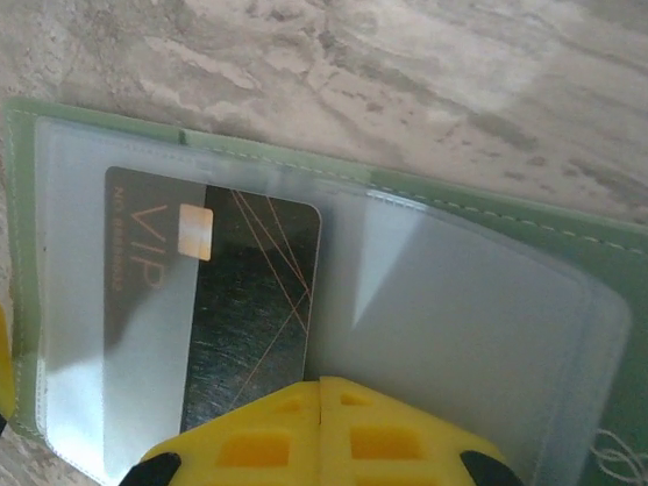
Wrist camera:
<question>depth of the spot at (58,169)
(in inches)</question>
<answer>About 4.9 in from the camera.</answer>
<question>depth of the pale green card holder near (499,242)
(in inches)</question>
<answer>About 3.1 in from the camera.</answer>
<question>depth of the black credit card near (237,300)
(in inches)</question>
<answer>About 4.0 in from the camera.</answer>
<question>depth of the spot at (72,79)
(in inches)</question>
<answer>About 4.7 in from the camera.</answer>
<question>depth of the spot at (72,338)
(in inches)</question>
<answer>About 5.3 in from the camera.</answer>
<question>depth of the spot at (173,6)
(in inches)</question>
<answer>About 4.0 in from the camera.</answer>
